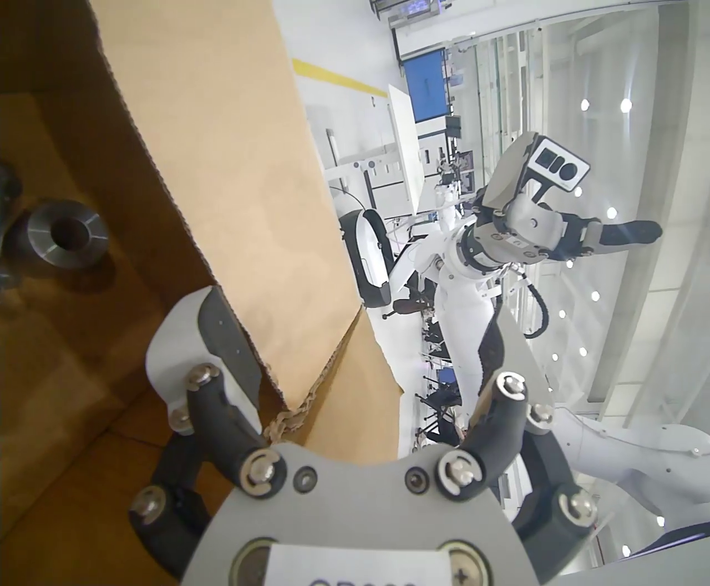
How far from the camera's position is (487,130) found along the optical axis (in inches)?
272.25

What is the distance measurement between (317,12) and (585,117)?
767.8 cm

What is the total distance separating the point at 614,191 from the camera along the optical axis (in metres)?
6.548

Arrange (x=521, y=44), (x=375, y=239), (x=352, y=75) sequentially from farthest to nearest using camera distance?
(x=521, y=44) → (x=352, y=75) → (x=375, y=239)

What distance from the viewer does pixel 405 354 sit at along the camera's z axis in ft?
12.629

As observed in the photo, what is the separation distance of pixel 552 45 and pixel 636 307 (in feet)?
20.397

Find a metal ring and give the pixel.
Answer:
(67, 233)

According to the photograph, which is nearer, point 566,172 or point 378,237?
point 566,172

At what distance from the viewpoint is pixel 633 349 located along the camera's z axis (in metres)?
5.325

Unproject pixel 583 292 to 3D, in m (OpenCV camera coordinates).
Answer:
(5.532, 0.006, 6.417)

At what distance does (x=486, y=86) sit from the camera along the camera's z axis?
636.7 cm

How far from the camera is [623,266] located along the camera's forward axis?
17.614ft

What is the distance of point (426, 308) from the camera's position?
9.202 ft

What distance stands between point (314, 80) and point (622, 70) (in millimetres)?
8282

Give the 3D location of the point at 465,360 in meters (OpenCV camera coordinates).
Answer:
(0.170, 0.112, 0.432)

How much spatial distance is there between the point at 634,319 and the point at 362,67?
6926mm

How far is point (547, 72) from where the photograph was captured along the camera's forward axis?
5891 mm

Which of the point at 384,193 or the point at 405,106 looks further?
the point at 384,193
